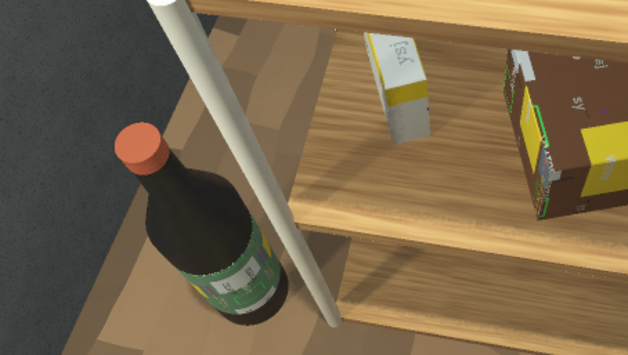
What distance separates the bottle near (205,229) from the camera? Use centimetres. 56.6
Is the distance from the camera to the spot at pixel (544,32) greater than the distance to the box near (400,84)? Nope
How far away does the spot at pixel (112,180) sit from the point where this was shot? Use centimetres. 122.9
